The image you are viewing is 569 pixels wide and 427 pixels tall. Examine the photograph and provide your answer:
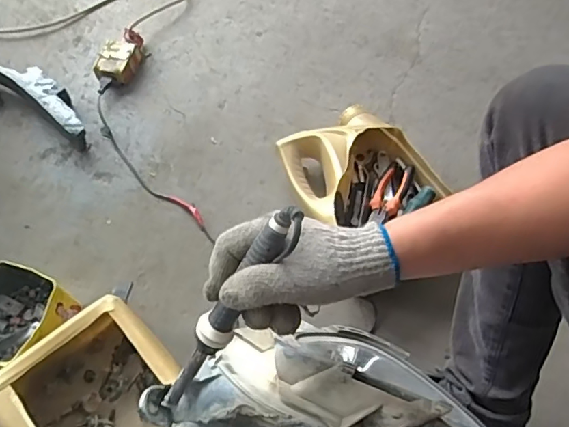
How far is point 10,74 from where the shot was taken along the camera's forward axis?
38.54 inches

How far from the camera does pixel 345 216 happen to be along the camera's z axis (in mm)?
818

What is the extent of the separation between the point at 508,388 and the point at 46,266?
696 mm

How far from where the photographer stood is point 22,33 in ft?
3.670

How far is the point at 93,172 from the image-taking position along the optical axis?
36.52 inches

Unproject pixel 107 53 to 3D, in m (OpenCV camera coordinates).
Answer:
(-0.354, -0.320, 1.022)

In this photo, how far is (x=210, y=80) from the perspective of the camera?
1.032 m

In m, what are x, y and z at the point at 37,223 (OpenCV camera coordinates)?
(-0.425, 0.018, 0.879)

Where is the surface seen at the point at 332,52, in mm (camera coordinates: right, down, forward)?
(98, -330, 1059)

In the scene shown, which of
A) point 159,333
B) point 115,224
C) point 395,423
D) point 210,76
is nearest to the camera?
point 395,423

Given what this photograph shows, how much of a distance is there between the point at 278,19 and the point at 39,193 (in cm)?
60.4

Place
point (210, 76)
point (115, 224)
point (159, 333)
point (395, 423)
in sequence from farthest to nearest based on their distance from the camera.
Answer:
point (210, 76)
point (115, 224)
point (159, 333)
point (395, 423)

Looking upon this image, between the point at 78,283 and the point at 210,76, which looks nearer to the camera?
the point at 78,283

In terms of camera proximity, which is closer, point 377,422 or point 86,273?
point 377,422

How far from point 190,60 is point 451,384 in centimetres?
79.3

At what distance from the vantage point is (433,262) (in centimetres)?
39.7

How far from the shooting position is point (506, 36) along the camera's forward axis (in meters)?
1.076

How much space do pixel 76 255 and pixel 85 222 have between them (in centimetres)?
6.1

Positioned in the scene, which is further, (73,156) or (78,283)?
(73,156)

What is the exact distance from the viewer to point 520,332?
1.740 feet

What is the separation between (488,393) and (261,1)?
93.1cm

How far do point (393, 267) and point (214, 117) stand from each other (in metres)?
0.682

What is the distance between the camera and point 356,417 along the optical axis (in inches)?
17.12
